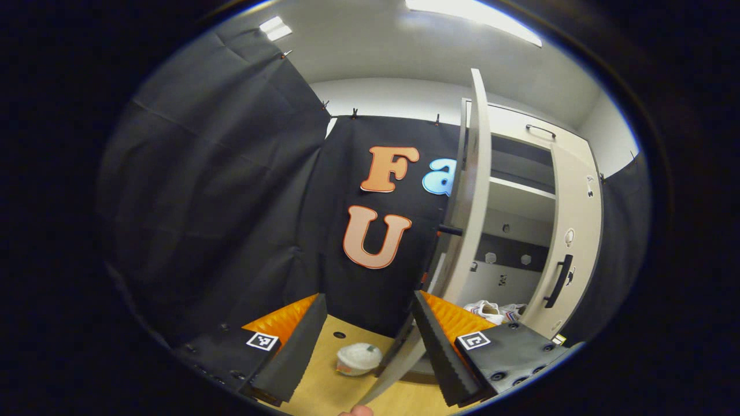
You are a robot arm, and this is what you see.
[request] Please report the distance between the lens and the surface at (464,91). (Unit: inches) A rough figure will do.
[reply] The surface at (464,91) sits about 52in away.
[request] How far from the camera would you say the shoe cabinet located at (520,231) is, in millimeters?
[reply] I'd estimate 552mm.
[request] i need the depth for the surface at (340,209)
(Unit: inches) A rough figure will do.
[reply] About 38in.
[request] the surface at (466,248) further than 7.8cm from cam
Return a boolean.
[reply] True
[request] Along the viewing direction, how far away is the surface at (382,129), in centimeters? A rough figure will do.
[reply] The surface at (382,129) sits about 106cm away.
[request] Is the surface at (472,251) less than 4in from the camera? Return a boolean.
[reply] False
